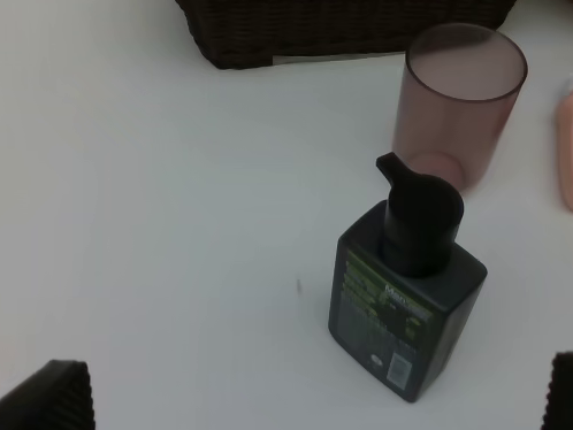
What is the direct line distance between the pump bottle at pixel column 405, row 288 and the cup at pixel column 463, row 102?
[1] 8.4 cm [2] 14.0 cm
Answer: [2]
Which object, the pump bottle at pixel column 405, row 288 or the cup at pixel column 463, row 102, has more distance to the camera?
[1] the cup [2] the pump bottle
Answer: [1]
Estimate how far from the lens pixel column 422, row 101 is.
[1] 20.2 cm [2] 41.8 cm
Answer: [2]
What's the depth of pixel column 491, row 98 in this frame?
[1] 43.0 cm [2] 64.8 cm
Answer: [1]
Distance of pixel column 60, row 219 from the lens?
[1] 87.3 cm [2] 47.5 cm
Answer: [2]
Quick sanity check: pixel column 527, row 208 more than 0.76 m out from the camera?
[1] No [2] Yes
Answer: [1]
